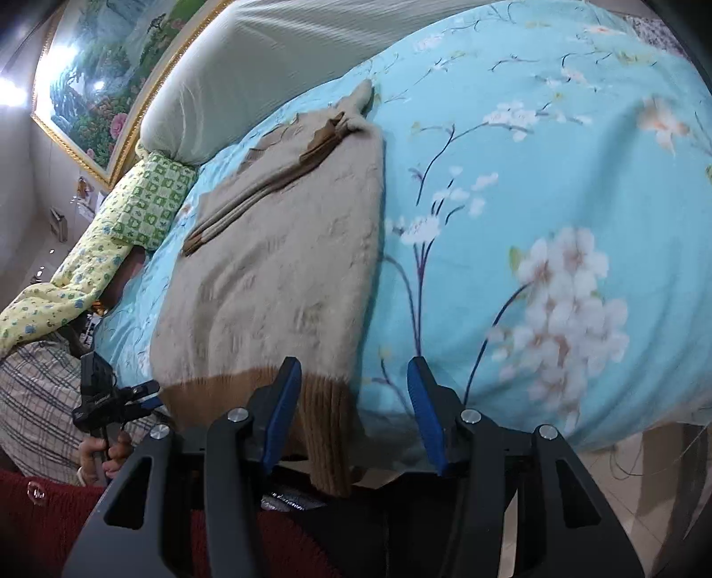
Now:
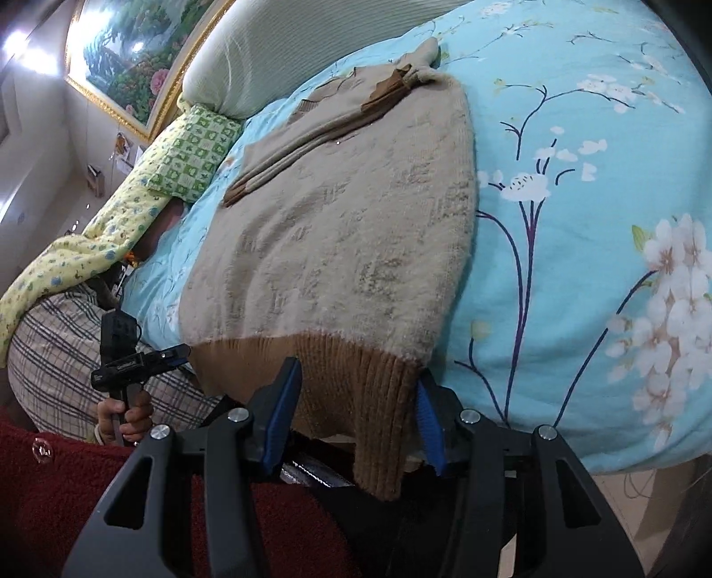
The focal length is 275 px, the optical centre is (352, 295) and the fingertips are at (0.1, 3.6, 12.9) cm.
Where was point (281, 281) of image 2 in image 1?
[236, 325]
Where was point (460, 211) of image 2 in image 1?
[362, 259]
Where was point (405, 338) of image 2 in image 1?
[328, 363]
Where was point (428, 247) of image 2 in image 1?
[340, 291]
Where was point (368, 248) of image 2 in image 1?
[299, 295]
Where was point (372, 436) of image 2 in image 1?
[318, 444]
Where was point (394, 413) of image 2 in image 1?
[330, 423]
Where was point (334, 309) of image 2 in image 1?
[277, 346]
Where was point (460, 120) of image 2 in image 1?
[372, 173]
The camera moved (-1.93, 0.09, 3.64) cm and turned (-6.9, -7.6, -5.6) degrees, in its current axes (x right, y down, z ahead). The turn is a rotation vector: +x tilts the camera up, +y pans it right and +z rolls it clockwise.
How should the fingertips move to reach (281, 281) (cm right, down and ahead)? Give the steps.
Match in image 1: (236, 325)
Lens distortion: small
Without the rotation = (236, 325) rotated by (6.9, 7.6, 5.6) degrees = (277, 282)
Parallax in x = 277 - 281 = -4 px, too small to triangulate
Estimated depth ≈ 20.7 cm
Right of the camera ≈ -5.5 cm
Down from the camera ≈ -1.1 cm
From the fingertips = (right, down, depth) - fingertips = (-5.5, -1.1, 20.7) - (0.1, 3.6, 12.9) = (-5.6, -4.7, 7.8) cm
Between the fingers? no
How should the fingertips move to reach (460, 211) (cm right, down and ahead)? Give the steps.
Match in image 1: (362, 259)
Lens distortion: too large to triangulate
Estimated depth ≈ 12.1 cm
Right of the camera ≈ 5.2 cm
Down from the camera ≈ -4.0 cm
From the fingertips = (right, down, depth) - fingertips = (5.2, -4.0, 12.1) - (0.1, 3.6, 12.9) = (5.1, -7.6, -0.8) cm
Between the fingers? no
